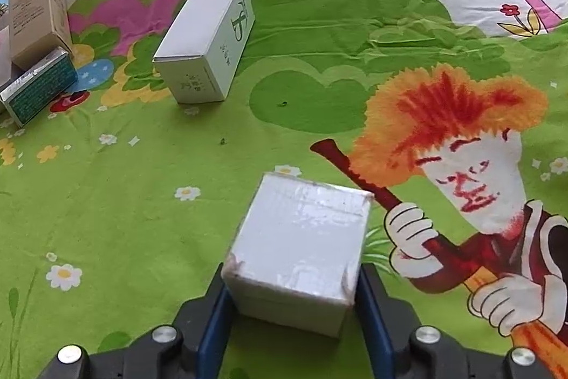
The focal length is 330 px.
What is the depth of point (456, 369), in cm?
6.3
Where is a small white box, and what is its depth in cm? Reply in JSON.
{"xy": [293, 260], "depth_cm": 9.6}
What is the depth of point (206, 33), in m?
0.173
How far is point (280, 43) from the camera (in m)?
0.222
